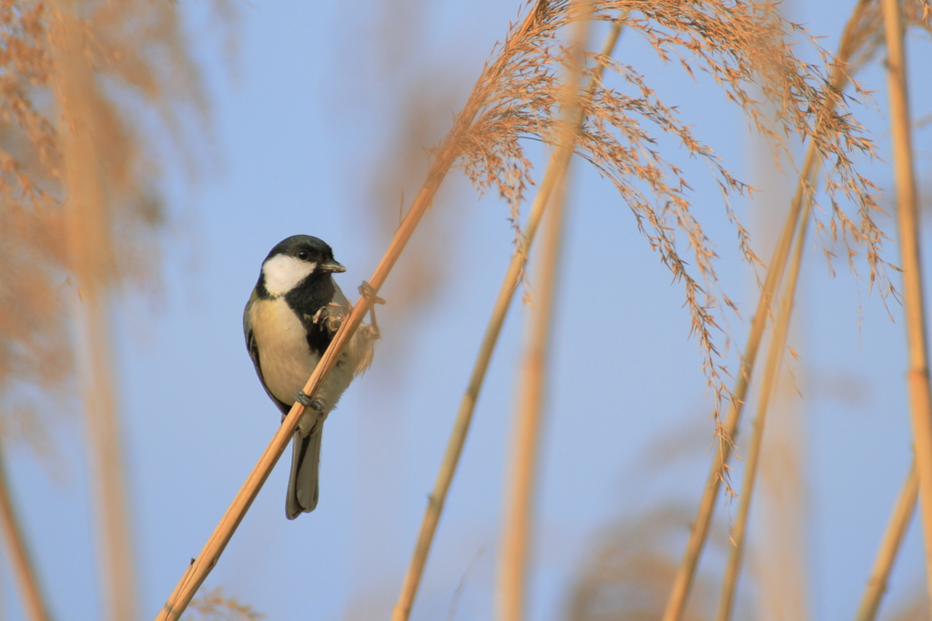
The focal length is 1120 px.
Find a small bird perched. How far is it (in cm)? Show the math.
Position in the image: (301, 344)
Edge pixels: (301, 235), (307, 512)
Size in pixels = √((307 − 301)² + (512 − 235)²) = 277 px
Real size ≈ 12.8 cm
Distance from the camera = focal length × real size ÷ size in pixels = 1120 × 12.8 ÷ 277 = 51.8 cm
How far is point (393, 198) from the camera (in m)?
0.344
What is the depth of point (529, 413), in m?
0.372
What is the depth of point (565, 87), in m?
0.331
